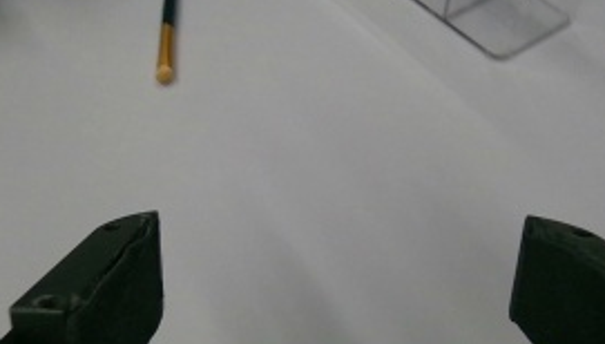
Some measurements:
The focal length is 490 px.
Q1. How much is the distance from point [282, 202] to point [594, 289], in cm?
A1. They're about 15.2 cm apart.

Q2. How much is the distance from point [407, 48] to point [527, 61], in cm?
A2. They're about 6.2 cm apart.

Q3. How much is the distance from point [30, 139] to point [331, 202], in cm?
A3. They're about 16.3 cm apart.

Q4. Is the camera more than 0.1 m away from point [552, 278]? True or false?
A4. false

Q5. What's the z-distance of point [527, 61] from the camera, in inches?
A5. Close to 10.2 in.

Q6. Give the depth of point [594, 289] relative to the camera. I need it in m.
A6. Approximately 0.076 m.

